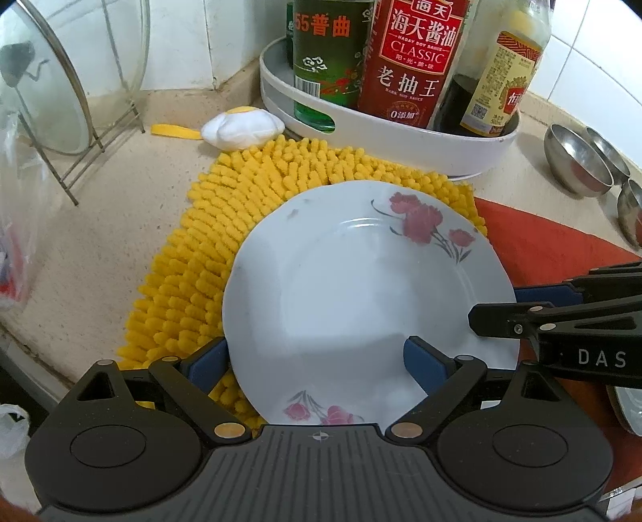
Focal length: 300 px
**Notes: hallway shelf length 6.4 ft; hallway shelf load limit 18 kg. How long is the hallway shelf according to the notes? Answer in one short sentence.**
The hallway shelf is 6.4 ft long.

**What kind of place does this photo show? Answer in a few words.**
A kitchen countertop

**How far off is pixel 244,414 from the yellow chenille mat at 225,225? [mm]**
about 123 millimetres

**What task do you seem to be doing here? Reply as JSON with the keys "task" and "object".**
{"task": "handling a plate, perhaps picking it up or setting it down", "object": "white plate with pink flowers"}

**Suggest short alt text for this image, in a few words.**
Gripper at a floral plate on a yellow mat

